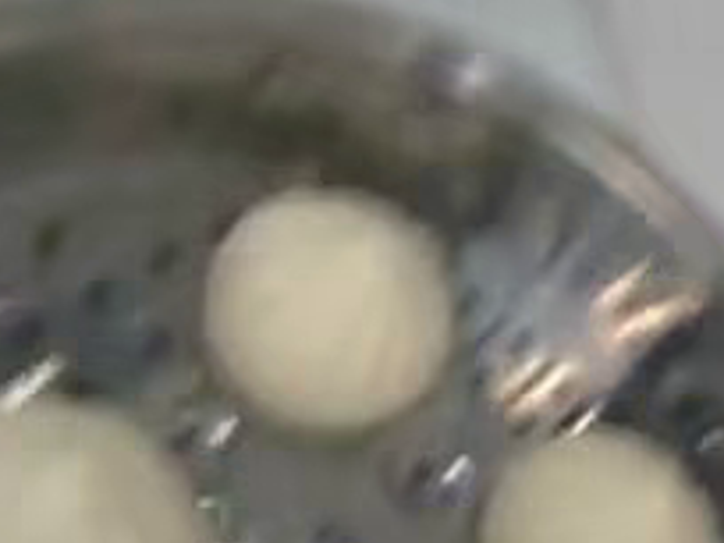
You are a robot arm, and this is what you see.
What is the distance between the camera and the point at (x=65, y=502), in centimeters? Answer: approx. 27.7 centimeters
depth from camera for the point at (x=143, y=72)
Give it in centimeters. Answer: approx. 36.3 centimeters
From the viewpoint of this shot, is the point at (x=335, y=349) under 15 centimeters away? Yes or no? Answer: no
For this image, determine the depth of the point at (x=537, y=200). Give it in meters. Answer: approx. 0.394 meters
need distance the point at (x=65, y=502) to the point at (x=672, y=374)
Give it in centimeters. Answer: approx. 19.2 centimeters
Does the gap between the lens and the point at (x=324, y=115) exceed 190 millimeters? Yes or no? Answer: yes
